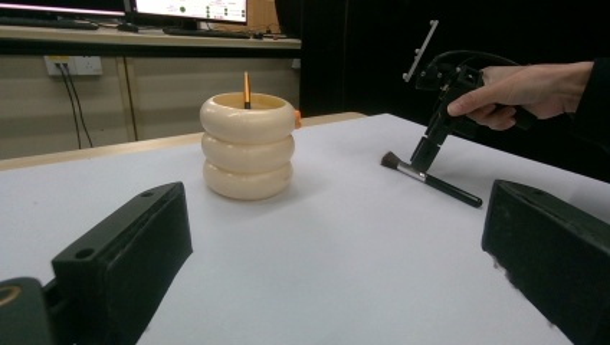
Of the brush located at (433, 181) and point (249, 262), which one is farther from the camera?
The brush located at (433, 181).
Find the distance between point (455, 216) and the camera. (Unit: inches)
13.7in.
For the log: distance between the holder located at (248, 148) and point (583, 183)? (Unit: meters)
0.494m.
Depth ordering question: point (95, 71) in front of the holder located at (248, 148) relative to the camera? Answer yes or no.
No.
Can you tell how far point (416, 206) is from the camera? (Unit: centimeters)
36.3cm.
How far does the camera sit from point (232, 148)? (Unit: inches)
12.2in.
